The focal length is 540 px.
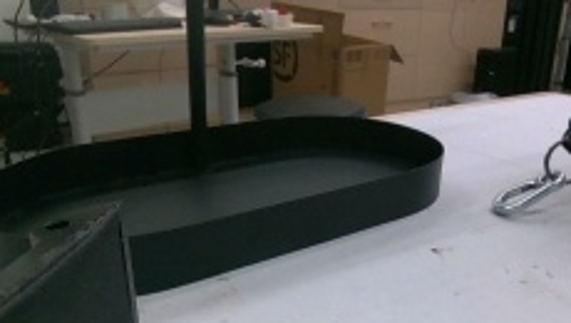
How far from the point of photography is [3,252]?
0.246 m

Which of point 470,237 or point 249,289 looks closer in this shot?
point 249,289

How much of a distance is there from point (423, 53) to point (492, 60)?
0.434 meters

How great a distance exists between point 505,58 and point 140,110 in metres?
2.238

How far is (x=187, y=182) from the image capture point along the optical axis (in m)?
0.391

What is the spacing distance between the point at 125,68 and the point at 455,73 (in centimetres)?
210.1

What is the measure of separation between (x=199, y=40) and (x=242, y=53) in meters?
2.254

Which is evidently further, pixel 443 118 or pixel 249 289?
pixel 443 118

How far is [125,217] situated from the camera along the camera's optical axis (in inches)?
13.30

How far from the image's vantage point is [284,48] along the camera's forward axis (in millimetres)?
2573

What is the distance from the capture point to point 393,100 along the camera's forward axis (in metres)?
3.252

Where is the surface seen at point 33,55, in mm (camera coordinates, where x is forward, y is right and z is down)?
(2554, -1119, -467)

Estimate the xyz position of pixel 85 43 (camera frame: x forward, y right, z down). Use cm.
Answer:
(139.8, -48.8, -28.8)

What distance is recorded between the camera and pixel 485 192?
14.54 inches

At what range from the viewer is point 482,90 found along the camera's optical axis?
3.330 metres

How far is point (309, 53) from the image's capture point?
95.85 inches

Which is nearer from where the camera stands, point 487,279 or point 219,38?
point 487,279

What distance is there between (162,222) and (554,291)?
0.221 m

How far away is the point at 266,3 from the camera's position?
262.6 centimetres

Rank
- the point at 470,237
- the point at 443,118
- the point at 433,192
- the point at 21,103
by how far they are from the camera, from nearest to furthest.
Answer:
1. the point at 470,237
2. the point at 433,192
3. the point at 443,118
4. the point at 21,103

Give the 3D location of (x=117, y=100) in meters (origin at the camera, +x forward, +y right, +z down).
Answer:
(1.919, -0.567, -0.204)

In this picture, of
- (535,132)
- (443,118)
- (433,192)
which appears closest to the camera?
(433,192)

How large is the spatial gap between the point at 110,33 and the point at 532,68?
1154 mm
